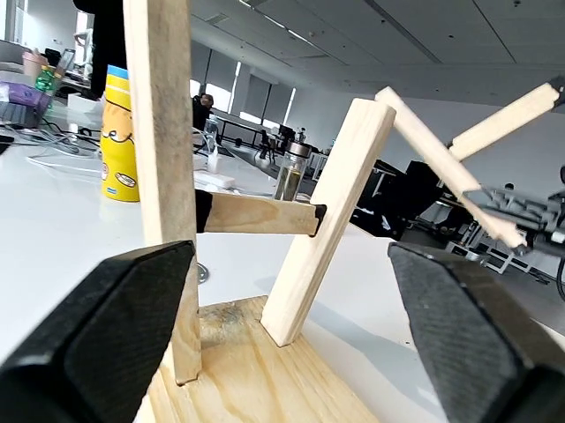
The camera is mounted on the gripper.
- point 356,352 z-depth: 0.287 metres
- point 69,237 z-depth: 0.327 metres
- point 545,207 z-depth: 0.247 metres
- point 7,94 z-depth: 0.861 metres
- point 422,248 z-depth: 0.077 metres
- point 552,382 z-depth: 0.041 metres
